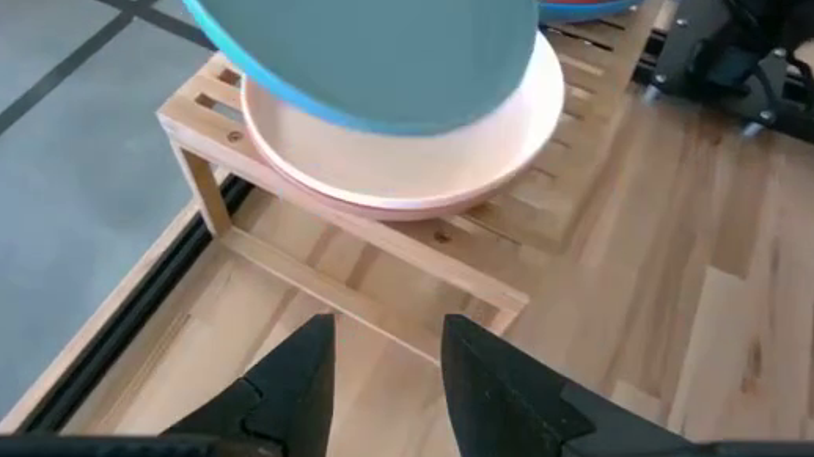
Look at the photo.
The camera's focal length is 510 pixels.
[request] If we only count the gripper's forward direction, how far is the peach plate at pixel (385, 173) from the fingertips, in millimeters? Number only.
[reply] 177
